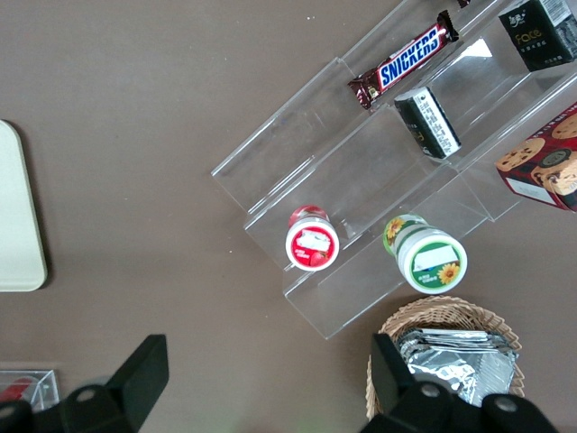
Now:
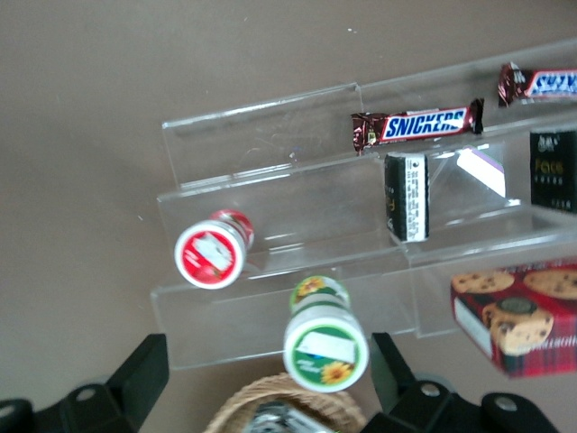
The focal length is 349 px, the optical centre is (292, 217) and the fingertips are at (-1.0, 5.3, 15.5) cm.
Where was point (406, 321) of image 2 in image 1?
[477, 215]
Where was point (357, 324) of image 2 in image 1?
[445, 233]
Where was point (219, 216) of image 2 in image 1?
[298, 216]
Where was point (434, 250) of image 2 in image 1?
[471, 151]
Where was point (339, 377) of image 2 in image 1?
[453, 274]
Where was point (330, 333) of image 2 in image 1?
[430, 248]
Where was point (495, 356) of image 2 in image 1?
[557, 201]
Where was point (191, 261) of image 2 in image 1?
[302, 256]
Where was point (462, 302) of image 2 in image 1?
[513, 177]
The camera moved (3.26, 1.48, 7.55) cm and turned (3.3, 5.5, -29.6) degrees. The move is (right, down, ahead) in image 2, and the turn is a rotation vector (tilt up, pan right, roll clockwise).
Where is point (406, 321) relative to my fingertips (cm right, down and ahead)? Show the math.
Same point in image 1: (477, 215)
Lens distortion: small
With the camera's turn undone = (477, 215) rotated by (-3.3, -5.5, 29.6) degrees = (412, 314)
Parallax in y = 314 − 321 = -7 px, too small to triangulate
Estimated depth ≈ 31.7 cm
Right of the camera ≈ 10.4 cm
Down from the camera ≈ 9.6 cm
Offset = (right, down, depth) − fingertips = (10.4, 9.6, 31.7) − (-1.0, 5.3, 15.5) = (11.4, 4.3, 16.2) cm
Would the fingertips close on that exact spot? no
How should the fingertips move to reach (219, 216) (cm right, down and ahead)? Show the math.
Same point in image 1: (298, 216)
Lens distortion: small
With the camera's turn undone = (298, 216) rotated by (-3.3, -5.5, 29.6) degrees = (261, 230)
Parallax in x = 261 − 219 = 42 px
Pixels from centre = 261 − 292 = -31 px
Depth = (focal length × move right − pixels from centre × move ahead) ÷ parallax = (349 × 3.26 − (-31) × 7.55) ÷ 42 = (1137.74 − (-234.05)) ÷ 42 = 1371.79 ÷ 42 = 32.7 cm
Right of the camera = (x − centre x) × depth ÷ focal length = (219 − 292) × 32.7 ÷ 349 = -6.8 cm
Down from the camera = (y − centre y) × depth ÷ focal length = (216 − 217) × 32.7 ÷ 349 = -0.1 cm
Offset = (right, down, depth) − fingertips = (-6.8, -0.1, 32.7) − (-1.0, 5.3, 15.5) = (-5.8, -5.4, 17.2) cm
Would the fingertips close on that exact spot? no
